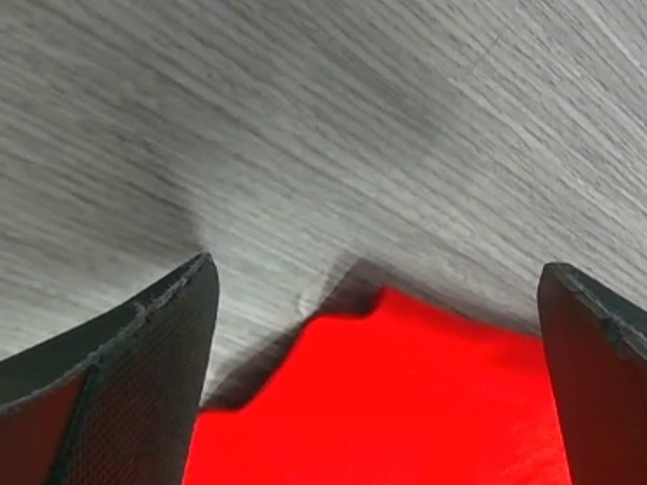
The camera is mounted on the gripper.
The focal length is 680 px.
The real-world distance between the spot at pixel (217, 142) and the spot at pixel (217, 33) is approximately 2.4 centimeters.
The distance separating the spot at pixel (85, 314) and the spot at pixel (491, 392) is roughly 12.2 centimeters.
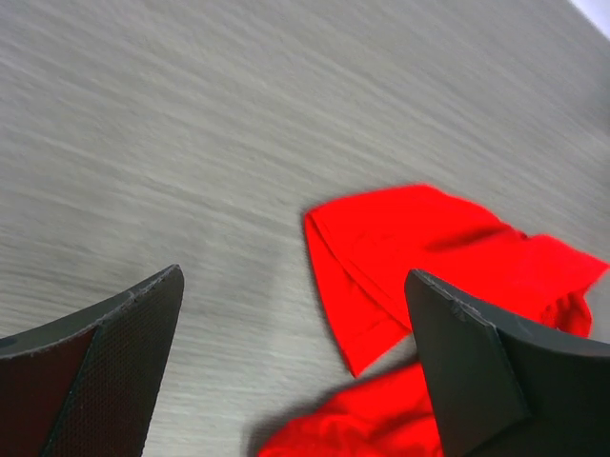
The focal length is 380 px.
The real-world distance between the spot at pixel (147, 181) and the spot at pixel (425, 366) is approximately 18.2 centimeters.
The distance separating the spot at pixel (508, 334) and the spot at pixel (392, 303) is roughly 21.0 centimeters.
